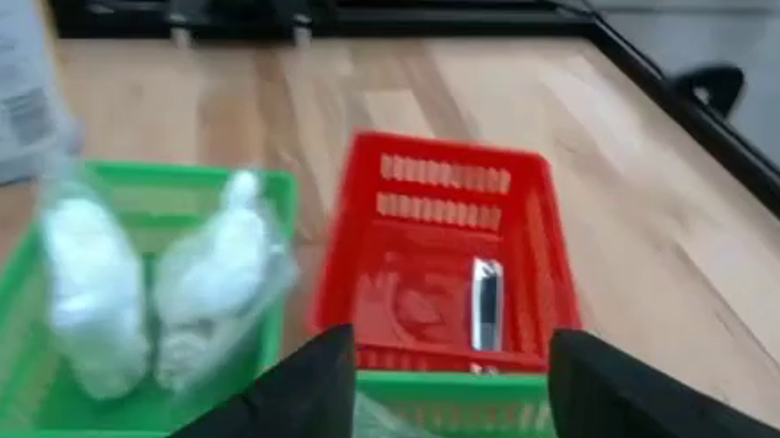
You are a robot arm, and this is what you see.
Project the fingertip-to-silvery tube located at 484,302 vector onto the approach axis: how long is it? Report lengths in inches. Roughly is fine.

7 in.

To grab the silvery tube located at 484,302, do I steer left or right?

Right.

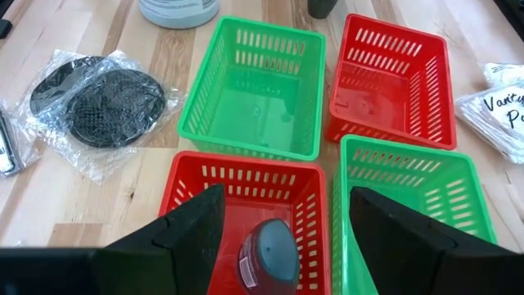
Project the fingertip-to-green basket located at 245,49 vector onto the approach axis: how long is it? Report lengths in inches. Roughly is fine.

9 in.

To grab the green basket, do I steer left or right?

Left.

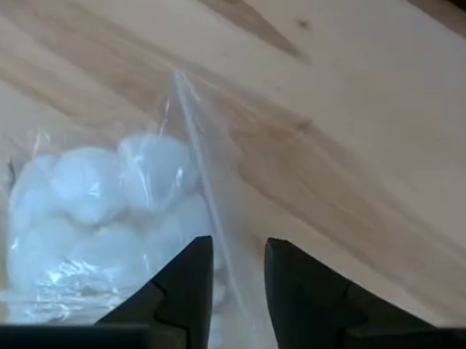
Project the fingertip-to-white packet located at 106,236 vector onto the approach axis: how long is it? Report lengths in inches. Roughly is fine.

1 in.

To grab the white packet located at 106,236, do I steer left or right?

Left.

